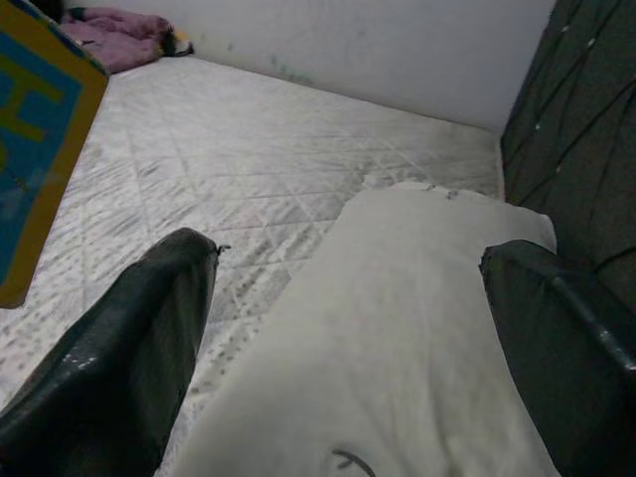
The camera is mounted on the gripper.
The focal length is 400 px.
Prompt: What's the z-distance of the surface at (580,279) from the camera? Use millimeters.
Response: 74

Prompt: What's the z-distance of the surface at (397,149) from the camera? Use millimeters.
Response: 1118

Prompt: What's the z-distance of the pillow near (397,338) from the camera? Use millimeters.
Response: 353

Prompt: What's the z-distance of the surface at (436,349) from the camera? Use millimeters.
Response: 341

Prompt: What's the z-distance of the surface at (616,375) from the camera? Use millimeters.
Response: 60

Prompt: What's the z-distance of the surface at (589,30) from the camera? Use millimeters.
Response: 732

